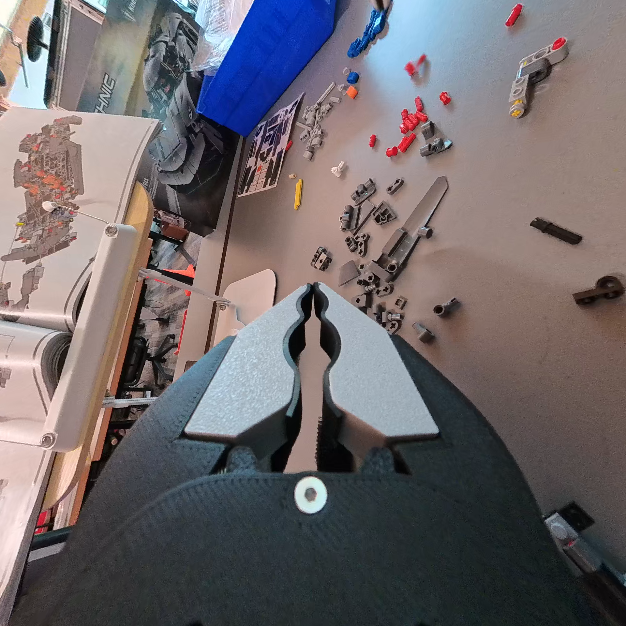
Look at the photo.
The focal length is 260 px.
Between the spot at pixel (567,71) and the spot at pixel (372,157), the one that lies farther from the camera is the spot at pixel (372,157).
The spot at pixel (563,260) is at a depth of 14 centimeters.
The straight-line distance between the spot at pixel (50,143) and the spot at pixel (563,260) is 48 centimeters.
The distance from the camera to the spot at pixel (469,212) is 18 centimeters.
